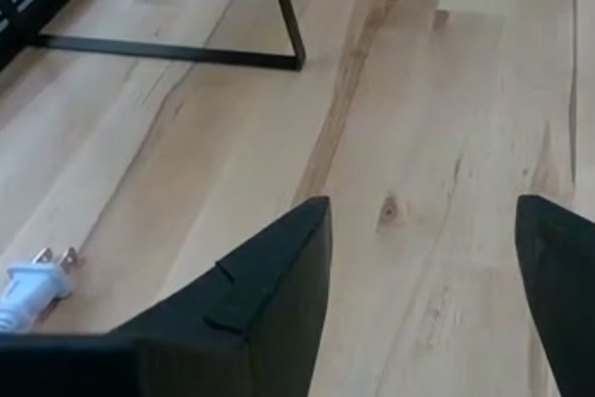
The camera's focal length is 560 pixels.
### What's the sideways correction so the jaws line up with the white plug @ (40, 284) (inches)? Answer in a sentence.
Measured sideways from the fingers, the position of the white plug @ (40, 284) is 6.0in to the left.

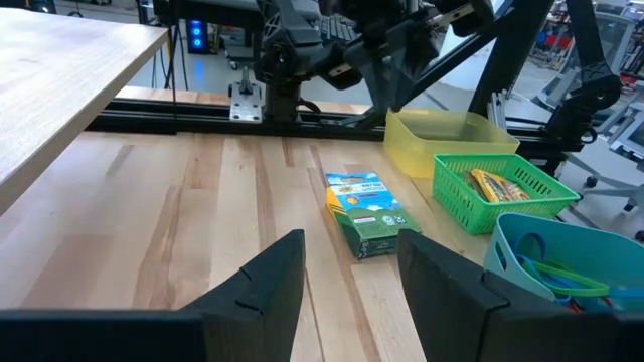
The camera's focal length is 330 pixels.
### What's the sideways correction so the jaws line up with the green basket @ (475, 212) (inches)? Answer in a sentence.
Measured sideways from the fingers, the position of the green basket @ (475, 212) is 6.3in to the right.

